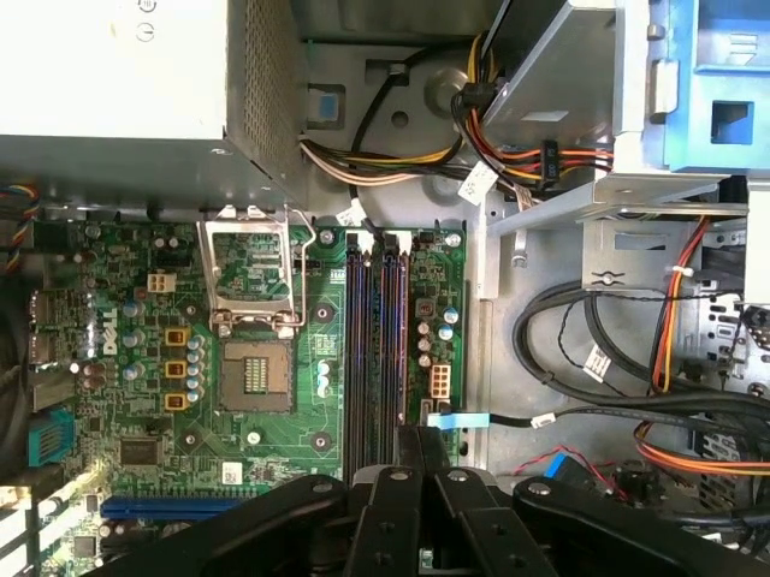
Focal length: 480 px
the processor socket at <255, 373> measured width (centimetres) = 3.9
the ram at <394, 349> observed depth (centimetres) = 26.7
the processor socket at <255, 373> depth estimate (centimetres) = 27.1
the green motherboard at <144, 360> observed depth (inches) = 10.6
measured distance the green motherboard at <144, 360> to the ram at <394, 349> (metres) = 0.142
